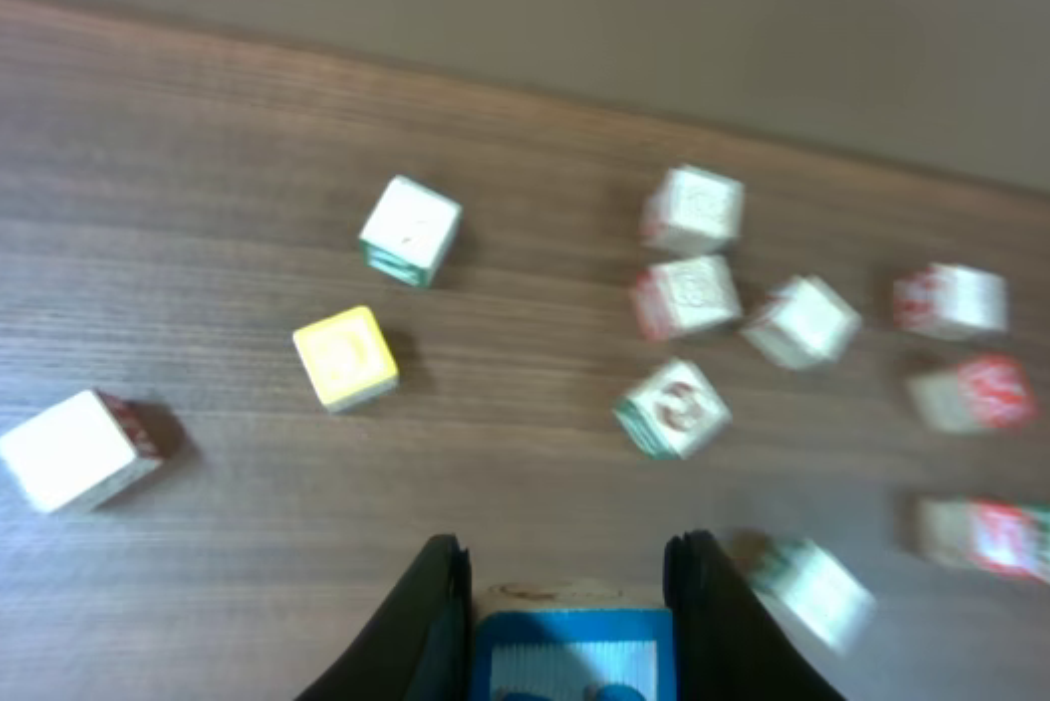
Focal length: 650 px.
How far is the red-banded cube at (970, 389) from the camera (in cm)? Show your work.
Actual size: about 3.5 cm
Edge pixels: (962, 364), (983, 431)
Apparent size = sqrt((983 - 962)^2 + (431 - 364)^2) = 70 px
Distance = focal length * actual size / apparent size = 650 * 3.5 / 70 = 32.5 cm
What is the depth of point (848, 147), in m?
0.363
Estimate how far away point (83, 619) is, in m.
0.228
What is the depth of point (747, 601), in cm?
7.2
